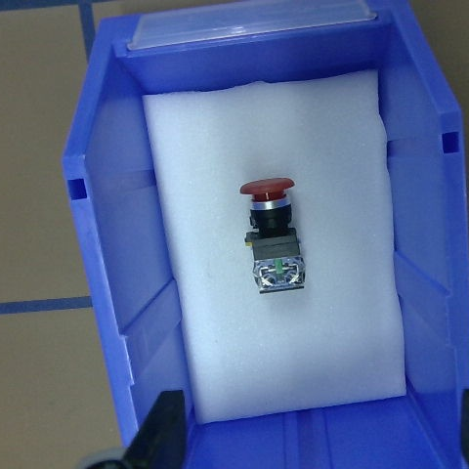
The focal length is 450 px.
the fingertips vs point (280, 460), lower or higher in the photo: higher
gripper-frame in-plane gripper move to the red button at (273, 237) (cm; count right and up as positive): [-2.6, 3.9]
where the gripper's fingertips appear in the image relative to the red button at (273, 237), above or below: below
